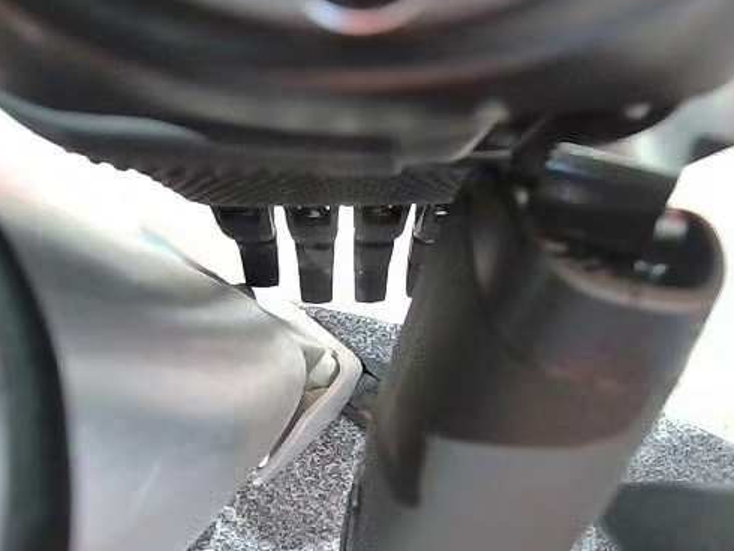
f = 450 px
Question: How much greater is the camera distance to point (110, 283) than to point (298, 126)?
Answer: 3 cm, approximately.

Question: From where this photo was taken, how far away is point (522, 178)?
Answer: Somewhere near 6 cm.

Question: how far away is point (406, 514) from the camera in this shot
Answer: 8 cm or so.

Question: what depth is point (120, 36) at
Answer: The camera is 5 cm from point (120, 36).

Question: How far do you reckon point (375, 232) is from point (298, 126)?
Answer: I'd say 8 cm.

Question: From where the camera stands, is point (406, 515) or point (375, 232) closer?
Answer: The closer one is point (406, 515).

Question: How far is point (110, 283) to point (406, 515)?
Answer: Best guess: 7 cm.

